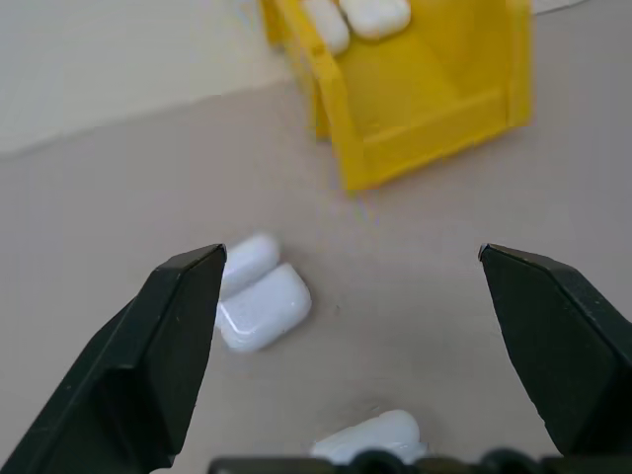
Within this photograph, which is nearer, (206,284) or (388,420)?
(206,284)

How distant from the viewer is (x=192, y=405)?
7.5 centimetres

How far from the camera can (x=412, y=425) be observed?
0.511ft

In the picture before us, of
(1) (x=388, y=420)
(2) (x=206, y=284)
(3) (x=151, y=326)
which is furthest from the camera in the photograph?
(1) (x=388, y=420)

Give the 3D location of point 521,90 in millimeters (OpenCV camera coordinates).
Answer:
(105, -76, 197)

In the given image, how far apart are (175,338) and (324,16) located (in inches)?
9.81

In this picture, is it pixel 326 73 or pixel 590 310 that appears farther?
pixel 326 73

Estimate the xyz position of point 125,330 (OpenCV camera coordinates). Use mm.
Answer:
(-31, 15, 63)

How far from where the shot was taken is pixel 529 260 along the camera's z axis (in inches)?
3.25

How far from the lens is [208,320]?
3.46 inches

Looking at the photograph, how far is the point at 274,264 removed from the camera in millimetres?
192

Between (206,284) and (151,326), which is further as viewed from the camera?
(206,284)

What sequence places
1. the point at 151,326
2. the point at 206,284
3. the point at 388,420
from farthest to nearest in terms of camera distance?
the point at 388,420
the point at 206,284
the point at 151,326

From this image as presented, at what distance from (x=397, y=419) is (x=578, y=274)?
109 millimetres

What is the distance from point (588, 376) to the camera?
2.54 inches

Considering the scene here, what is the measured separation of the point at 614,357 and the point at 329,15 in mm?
259

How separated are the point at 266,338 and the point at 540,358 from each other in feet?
0.421

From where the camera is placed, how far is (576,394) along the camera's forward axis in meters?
0.067

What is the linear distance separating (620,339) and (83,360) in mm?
85

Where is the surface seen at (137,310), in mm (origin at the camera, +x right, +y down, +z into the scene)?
(-30, 12, 66)

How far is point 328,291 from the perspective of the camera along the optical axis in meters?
0.206

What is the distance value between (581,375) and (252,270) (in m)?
0.143

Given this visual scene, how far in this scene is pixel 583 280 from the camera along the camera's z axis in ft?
0.240
